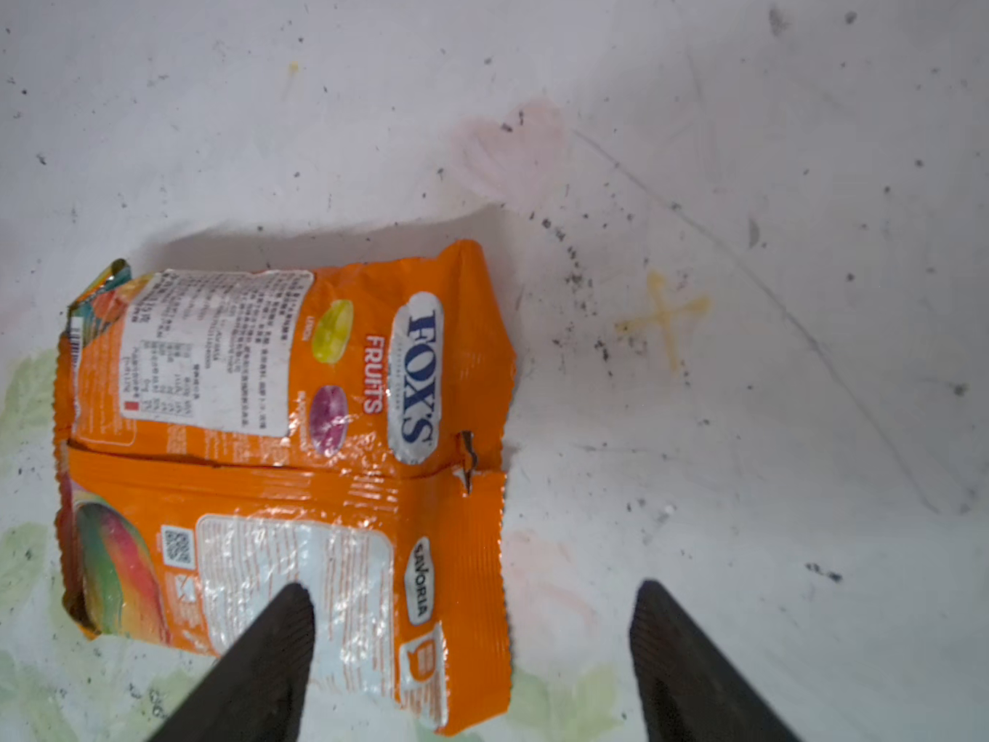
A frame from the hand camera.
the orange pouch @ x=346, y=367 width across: 55 mm
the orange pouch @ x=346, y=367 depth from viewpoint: 135 mm
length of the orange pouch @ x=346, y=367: 156 mm
